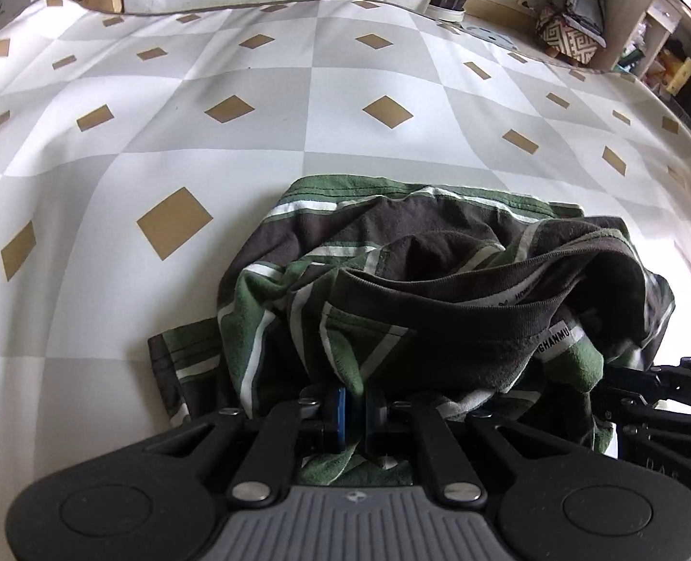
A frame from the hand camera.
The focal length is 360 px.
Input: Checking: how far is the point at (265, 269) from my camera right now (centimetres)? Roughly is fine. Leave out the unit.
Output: 17
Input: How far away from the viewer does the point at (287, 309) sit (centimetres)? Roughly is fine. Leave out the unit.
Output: 15
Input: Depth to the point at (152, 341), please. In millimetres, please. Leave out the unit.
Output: 168
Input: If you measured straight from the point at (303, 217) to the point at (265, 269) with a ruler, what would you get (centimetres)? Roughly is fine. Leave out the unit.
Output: 5
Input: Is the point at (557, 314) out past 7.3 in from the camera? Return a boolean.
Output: false
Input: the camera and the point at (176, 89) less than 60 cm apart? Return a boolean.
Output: true
